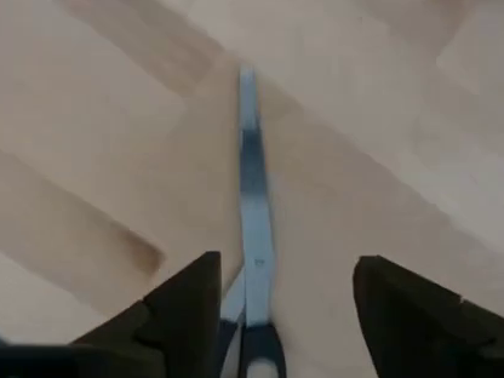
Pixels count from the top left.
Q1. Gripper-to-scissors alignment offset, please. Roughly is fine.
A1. Left 1 cm, down 6 cm

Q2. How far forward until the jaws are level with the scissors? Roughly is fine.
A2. Roughly 7 cm

